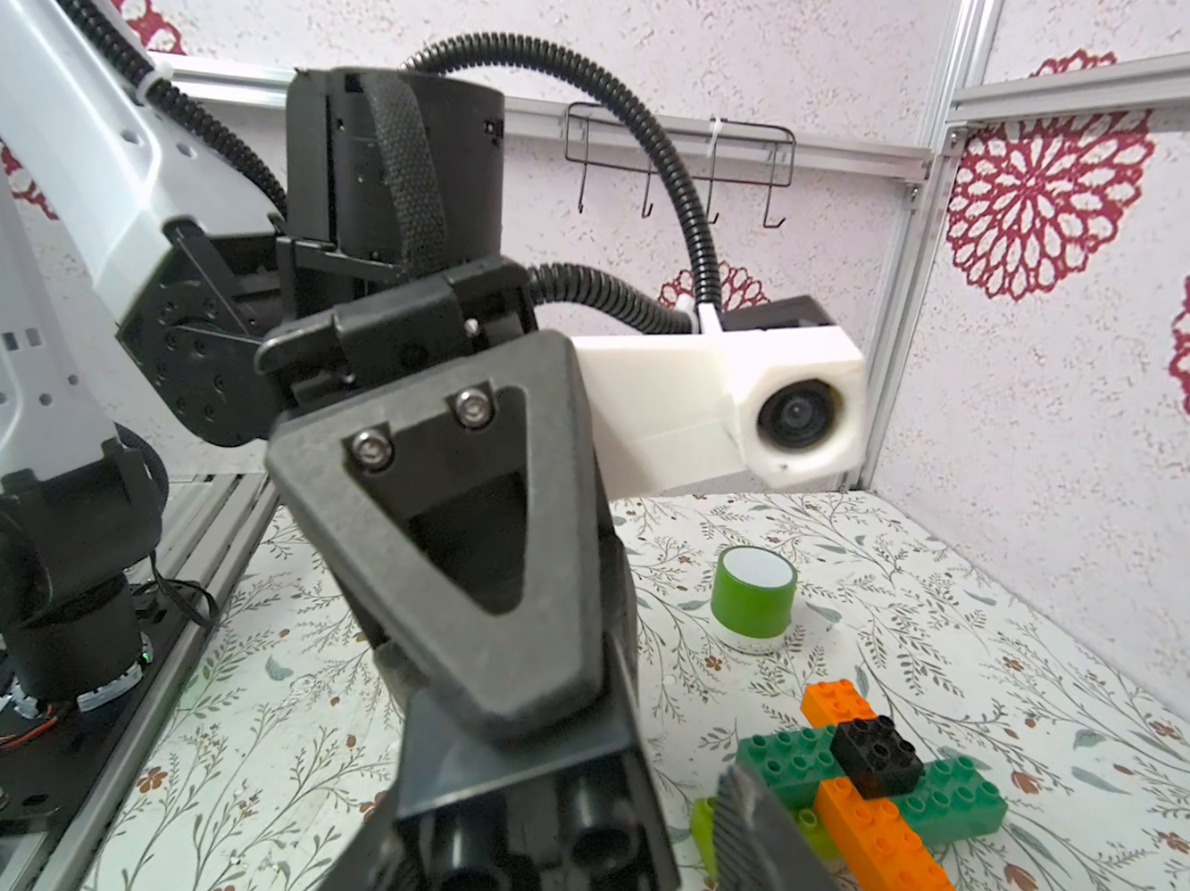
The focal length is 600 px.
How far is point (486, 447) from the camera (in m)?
0.120
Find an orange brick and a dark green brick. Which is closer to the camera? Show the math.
Orange brick: at (904, 883), depth ≈ 27.6 cm
Dark green brick: at (792, 756), depth ≈ 34.0 cm
Depths: 27.6 < 34.0
Closer to the camera: orange brick
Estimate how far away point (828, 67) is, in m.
0.642
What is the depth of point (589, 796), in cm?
7.3
